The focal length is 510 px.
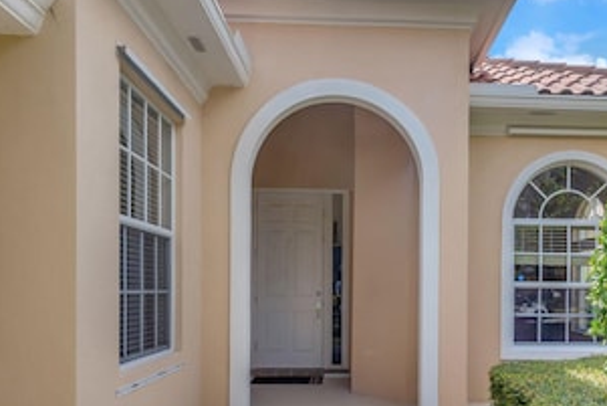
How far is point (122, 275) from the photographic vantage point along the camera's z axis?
4016 millimetres

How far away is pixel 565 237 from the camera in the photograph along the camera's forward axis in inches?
251

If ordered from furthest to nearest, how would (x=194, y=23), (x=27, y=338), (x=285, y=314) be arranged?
(x=285, y=314) → (x=194, y=23) → (x=27, y=338)

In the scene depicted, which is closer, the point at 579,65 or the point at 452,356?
the point at 452,356

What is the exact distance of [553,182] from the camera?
6490 mm

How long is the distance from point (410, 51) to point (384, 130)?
3.62ft

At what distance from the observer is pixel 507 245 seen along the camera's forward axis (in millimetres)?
6307

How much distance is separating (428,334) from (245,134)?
113 inches

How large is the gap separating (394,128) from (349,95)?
2.16 feet

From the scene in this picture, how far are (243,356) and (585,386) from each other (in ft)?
11.2

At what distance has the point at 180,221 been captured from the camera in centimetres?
513

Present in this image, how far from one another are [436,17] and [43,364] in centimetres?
483

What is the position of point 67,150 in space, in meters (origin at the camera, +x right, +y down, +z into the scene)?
(-1.36, -0.27, 3.37)

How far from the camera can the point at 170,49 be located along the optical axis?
4910mm

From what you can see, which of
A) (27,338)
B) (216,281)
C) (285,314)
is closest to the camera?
(27,338)

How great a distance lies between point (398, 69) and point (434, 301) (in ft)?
8.21

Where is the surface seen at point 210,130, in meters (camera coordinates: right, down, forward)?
(-0.92, -0.70, 5.80)

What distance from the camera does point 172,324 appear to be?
4885 mm

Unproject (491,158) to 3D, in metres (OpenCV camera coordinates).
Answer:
(2.43, -0.54, 6.53)

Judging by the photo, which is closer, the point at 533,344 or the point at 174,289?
the point at 174,289

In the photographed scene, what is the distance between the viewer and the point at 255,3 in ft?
19.3

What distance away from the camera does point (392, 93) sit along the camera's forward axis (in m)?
5.68

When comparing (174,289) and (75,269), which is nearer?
(75,269)
